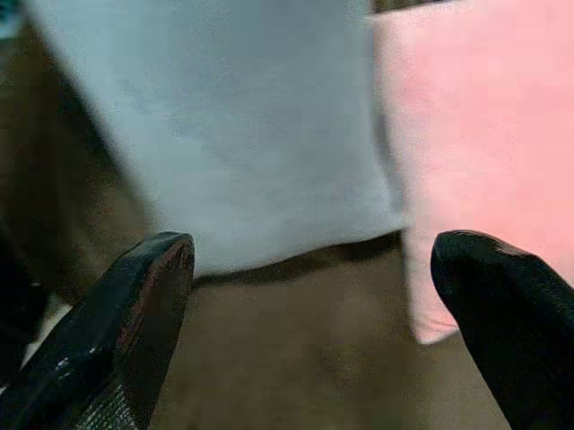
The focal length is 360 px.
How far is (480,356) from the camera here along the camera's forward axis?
0.08 m

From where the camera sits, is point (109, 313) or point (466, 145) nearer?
point (109, 313)

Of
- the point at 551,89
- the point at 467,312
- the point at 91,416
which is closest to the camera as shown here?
the point at 91,416

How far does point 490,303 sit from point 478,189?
28.6cm

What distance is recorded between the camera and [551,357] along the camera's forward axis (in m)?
0.06

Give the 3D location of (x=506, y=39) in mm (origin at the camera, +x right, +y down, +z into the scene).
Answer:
(206, -162, 337)

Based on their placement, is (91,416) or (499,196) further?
(499,196)

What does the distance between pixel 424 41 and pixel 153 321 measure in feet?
1.23

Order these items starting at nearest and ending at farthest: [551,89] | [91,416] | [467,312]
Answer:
[91,416], [467,312], [551,89]

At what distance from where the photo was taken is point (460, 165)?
332 millimetres

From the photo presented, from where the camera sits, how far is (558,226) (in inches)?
12.54

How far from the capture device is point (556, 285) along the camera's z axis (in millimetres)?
66

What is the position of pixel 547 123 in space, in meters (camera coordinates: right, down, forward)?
(0.234, -0.080, 0.322)

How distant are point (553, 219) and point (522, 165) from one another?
0.05 metres

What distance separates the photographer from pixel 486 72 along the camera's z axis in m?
0.33

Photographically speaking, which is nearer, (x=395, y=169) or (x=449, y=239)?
(x=449, y=239)

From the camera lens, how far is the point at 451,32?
1.144 feet

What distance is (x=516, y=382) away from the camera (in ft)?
0.23

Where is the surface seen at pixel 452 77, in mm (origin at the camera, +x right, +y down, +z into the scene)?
(157, -128, 340)

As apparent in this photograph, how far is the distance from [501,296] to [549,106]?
1.097 feet

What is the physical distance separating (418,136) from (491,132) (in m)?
0.06

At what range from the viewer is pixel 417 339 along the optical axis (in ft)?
1.20

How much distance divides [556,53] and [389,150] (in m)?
0.17
